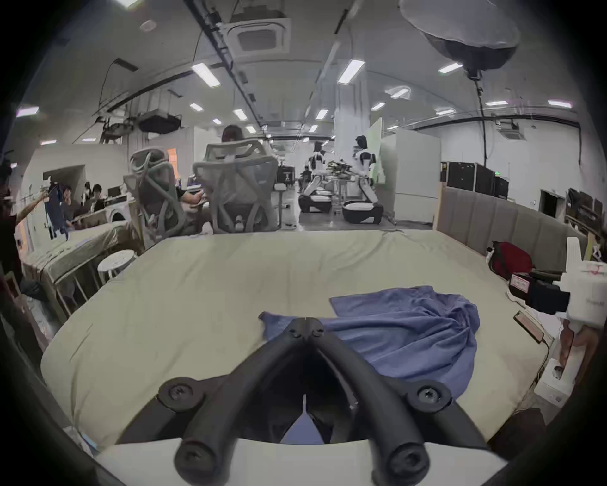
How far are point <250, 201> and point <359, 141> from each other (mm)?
2536

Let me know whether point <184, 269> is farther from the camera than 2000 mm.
no

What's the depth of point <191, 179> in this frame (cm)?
180.6

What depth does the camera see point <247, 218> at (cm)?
109.6

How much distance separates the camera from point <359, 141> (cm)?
265.4

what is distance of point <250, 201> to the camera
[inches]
40.7

